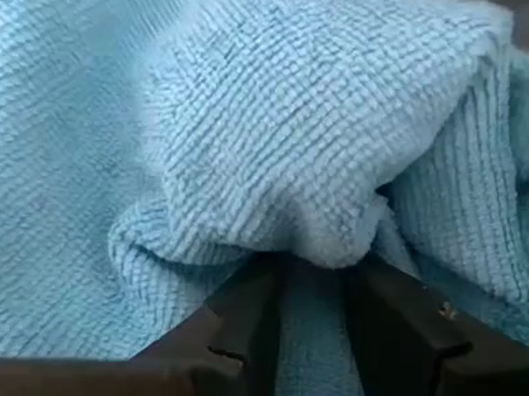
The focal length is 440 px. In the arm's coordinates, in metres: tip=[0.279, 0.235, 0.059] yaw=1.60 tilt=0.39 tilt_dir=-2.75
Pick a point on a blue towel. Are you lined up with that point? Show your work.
Blue towel: pixel (189, 94)
Going straight down, the gripper lands at: (313, 273)
Offset right in the image ≈ -0.022 m
Offset up in the image ≈ 0.038 m
Image right, in the arm's axes = (cos(yaw), sin(yaw)) = (cos(1.60), sin(1.60)) = (-0.029, 1.000)
Image up, in the arm's axes = (-sin(yaw), cos(yaw)) = (-1.000, -0.029)
Move = offset right × image right + offset up × image up = -0.022 × (-0.029, 1.000) + 0.038 × (-1.000, -0.029) = (-0.037, -0.023) m
Target = tip + move = (0.279, 0.235) + (-0.037, -0.023) = (0.242, 0.212) m
Length of the move = √((-0.037)² + (-0.023)²) = 0.044 m
Lined up (within 0.02 m)? 0.044 ≥ 0.02, so no
